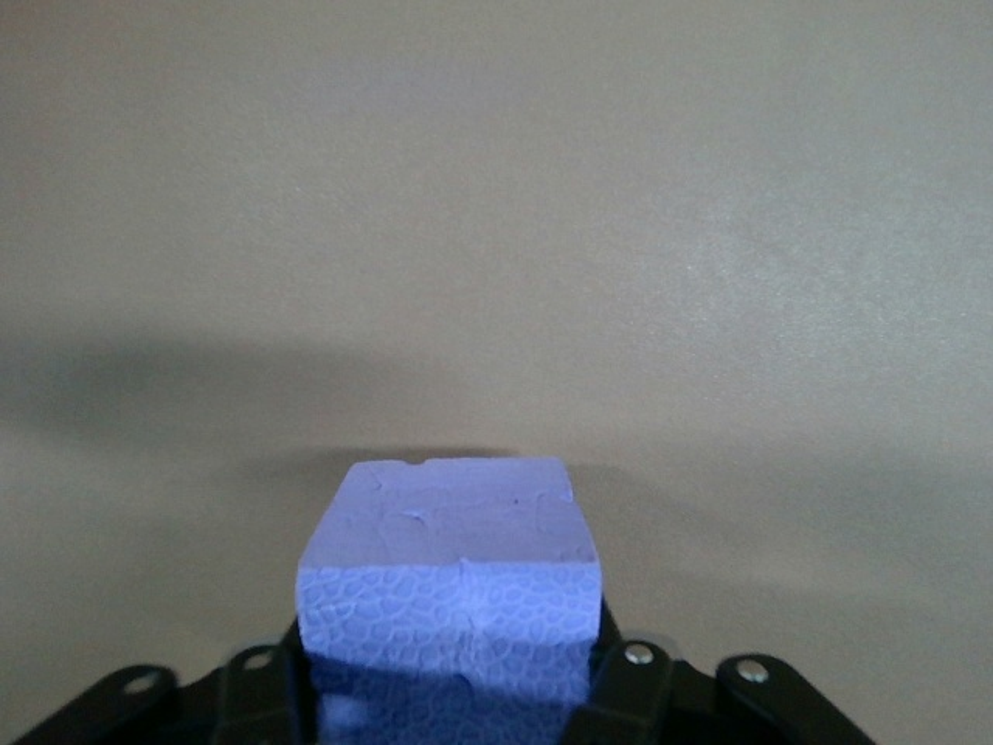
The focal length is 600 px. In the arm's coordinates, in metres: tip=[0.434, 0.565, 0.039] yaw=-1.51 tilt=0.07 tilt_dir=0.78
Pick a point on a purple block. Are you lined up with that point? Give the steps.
Purple block: at (450, 581)
Spot straight below the gripper: (460, 593)
Offset right in the picture: about 0.005 m
Offset up in the picture: about 0.026 m
Picture right, in the arm's axes = (cos(yaw), sin(yaw)) = (cos(-1.51), sin(-1.51)) = (0.061, -0.998)
Picture up, in the arm's axes = (-sin(yaw), cos(yaw)) = (0.998, 0.061)
Move = offset right * picture right + offset up * picture up = 0.005 * (0.061, -0.998) + 0.026 * (0.998, 0.061) = (0.026, -0.003) m
New position = tip + move = (0.434, 0.565) + (0.026, -0.003) = (0.460, 0.562) m
Distance to move = sqrt(0.026^2 + (-0.003)^2) = 0.026 m
Lined up (within 0.02 m)? 0.026 >= 0.02, so no
